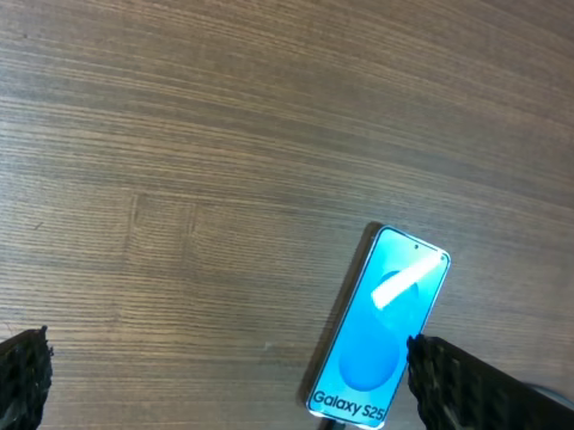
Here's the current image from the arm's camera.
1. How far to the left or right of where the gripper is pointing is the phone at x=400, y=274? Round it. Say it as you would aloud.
twelve centimetres to the right
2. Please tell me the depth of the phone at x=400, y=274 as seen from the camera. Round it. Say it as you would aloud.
twenty-nine centimetres
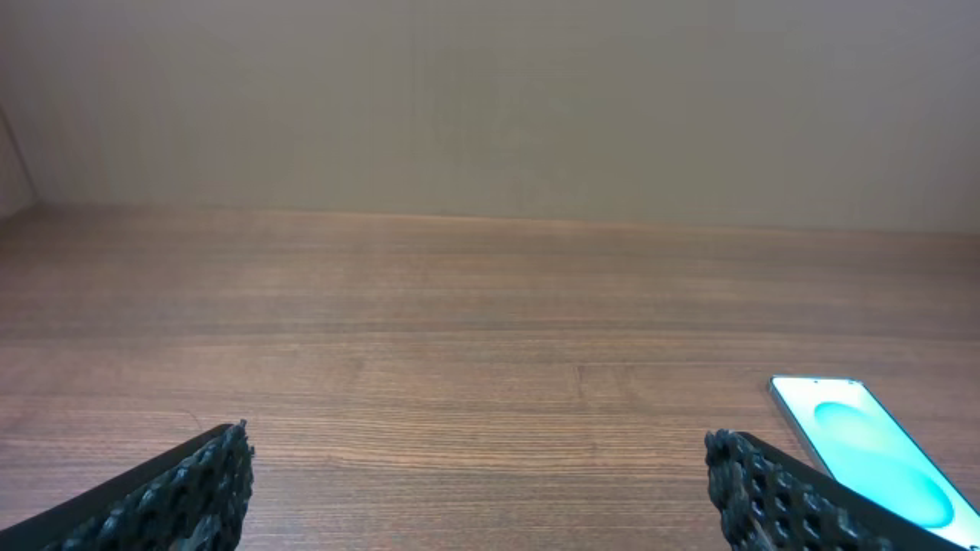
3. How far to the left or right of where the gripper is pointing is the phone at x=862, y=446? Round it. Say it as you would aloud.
twenty-four centimetres to the right
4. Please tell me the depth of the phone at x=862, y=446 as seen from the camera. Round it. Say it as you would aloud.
thirty-two centimetres
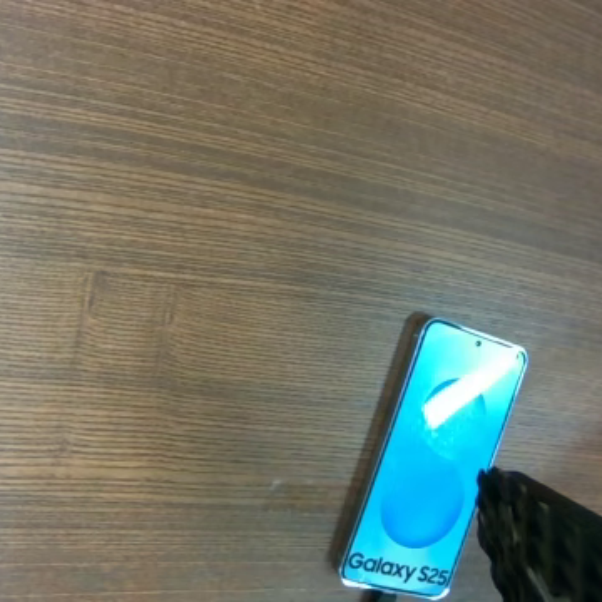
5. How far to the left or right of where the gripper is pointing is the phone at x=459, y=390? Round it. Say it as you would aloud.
twelve centimetres to the right
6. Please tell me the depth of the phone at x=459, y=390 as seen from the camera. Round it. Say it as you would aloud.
twenty-nine centimetres
